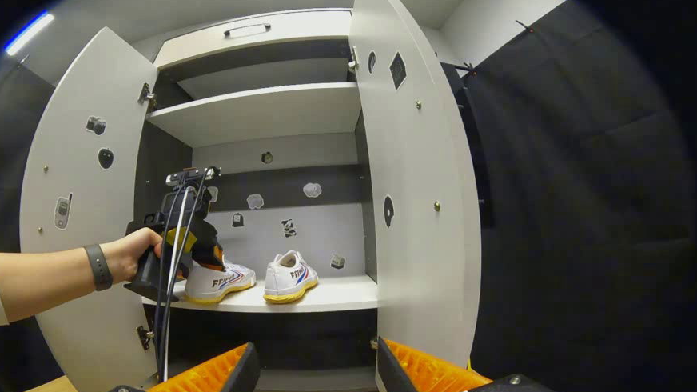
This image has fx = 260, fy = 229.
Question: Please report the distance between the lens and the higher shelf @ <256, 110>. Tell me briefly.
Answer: Its depth is about 0.509m.

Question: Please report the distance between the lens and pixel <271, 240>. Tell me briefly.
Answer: Its depth is about 0.663m.

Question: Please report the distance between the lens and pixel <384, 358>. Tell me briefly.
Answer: Its depth is about 0.122m.

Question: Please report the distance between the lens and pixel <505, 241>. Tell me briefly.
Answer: Its depth is about 0.798m.

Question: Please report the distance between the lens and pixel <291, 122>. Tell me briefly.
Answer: Its depth is about 0.597m.

